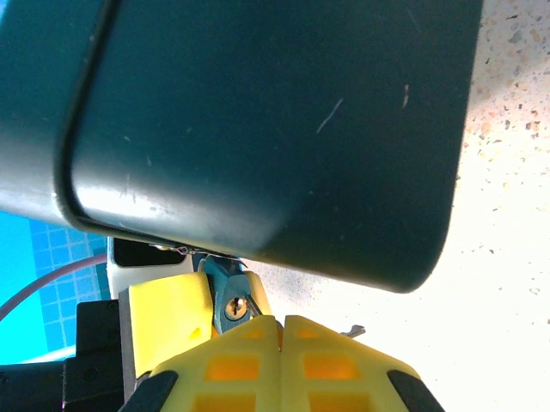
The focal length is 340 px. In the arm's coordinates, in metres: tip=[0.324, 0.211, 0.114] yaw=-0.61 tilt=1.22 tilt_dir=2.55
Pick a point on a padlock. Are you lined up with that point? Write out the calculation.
Padlock: at (229, 300)
Where the gripper would land if lowered straight down: (543, 255)
Gap right in the picture: about -0.030 m
Gap up in the picture: about -0.010 m
Picture right, in the arm's axes = (cos(yaw), sin(yaw)) = (cos(-0.61), sin(-0.61)) = (0.820, -0.573)
Picture up, in the arm's axes = (-sin(yaw), cos(yaw)) = (0.573, 0.820)
Move = gap right * picture right + gap up * picture up = -0.030 * (0.820, -0.573) + (-0.010) * (0.573, 0.820) = (-0.030, 0.009) m
Target = tip + move = (0.324, 0.211) + (-0.030, 0.009) = (0.294, 0.220) m
Distance to move = sqrt((-0.030)^2 + 0.009^2) = 0.031 m
Lined up (within 0.02 m)? 0.031 >= 0.02, so no
